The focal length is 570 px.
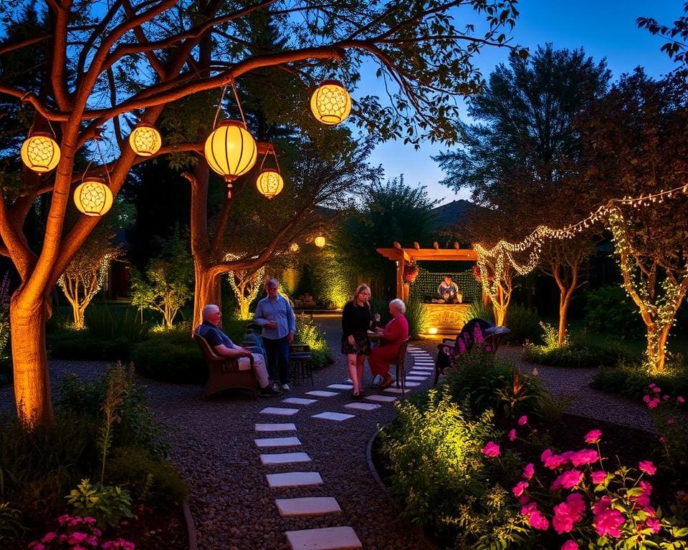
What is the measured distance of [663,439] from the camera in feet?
11.6

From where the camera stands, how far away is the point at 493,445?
287cm

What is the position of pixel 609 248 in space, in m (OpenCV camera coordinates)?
(9.01, -0.91, 19.47)

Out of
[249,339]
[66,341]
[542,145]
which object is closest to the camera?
[249,339]

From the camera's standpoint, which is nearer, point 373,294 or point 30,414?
point 30,414

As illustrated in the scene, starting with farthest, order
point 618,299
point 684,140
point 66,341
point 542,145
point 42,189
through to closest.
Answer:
point 542,145
point 618,299
point 66,341
point 684,140
point 42,189

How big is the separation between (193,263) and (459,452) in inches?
468

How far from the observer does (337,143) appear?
762 centimetres

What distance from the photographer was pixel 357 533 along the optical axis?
321 cm

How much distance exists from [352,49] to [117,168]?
10.8 feet

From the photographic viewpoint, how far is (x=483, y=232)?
14.3 m

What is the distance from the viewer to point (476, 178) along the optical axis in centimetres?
2406

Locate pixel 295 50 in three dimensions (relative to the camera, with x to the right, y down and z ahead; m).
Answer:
(-0.34, -1.57, 4.01)

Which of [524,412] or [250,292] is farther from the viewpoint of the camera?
[250,292]

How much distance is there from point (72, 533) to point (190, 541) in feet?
2.22

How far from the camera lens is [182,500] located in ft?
10.9

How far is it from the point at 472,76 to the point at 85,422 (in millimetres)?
4133

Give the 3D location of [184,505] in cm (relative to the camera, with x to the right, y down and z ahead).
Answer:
(-94, 136, 337)

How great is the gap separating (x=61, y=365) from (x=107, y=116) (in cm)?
700

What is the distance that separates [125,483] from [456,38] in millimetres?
3743

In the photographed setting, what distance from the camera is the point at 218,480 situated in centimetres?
408

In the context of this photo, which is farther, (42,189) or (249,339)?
(249,339)

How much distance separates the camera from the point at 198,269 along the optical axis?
9727 millimetres
